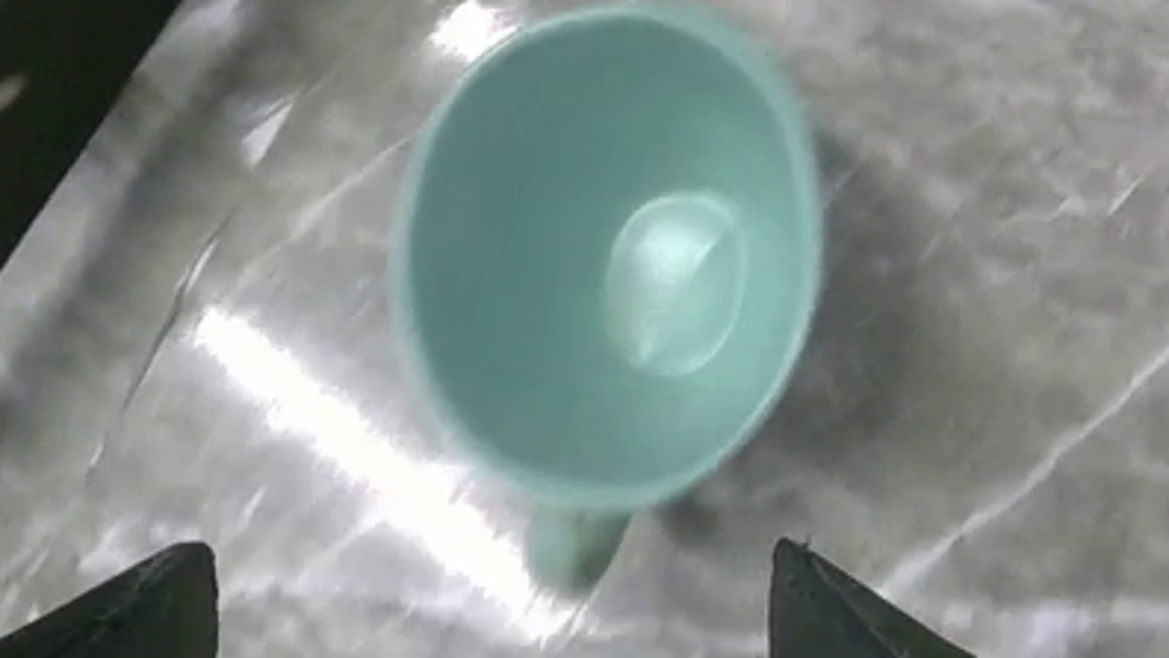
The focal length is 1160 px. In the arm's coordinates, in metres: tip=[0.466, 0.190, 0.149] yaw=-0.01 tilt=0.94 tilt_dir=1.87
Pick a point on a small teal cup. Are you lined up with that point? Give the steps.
Small teal cup: pixel (609, 302)
Where the gripper would land, going straight down: (732, 511)
Gap right in the image ≈ -0.028 m
Gap up in the image ≈ 0.050 m
Image right, in the arm's axes = (cos(yaw), sin(yaw)) = (cos(-0.01), sin(-0.01)) = (1.000, -0.010)
Image up, in the arm's axes = (-sin(yaw), cos(yaw)) = (0.010, 1.000)
Move = gap right × image right + gap up × image up = -0.028 × (1.000, -0.010) + 0.050 × (0.010, 1.000) = (-0.028, 0.050) m
New position = tip + move = (0.466, 0.190) + (-0.028, 0.050) = (0.438, 0.240) m
Distance to move = √((-0.028)² + 0.050²) = 0.057 m
Lined up (within 0.02 m)? 0.057 ≥ 0.02, so no
